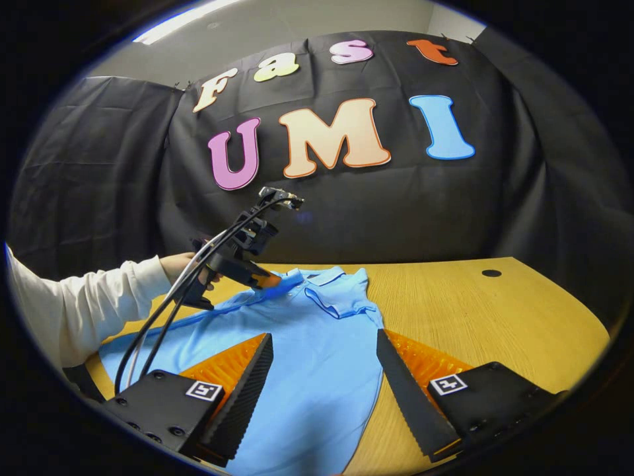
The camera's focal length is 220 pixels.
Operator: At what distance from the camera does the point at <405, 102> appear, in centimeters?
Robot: 54.7 cm.
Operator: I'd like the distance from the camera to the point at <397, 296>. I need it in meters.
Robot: 0.404 m.
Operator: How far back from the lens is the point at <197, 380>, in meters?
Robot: 0.066 m.
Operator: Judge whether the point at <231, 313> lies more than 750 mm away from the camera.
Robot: No.
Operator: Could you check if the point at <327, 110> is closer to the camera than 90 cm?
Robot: Yes.
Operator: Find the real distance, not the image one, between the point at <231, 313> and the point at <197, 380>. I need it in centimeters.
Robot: 35.6 cm.
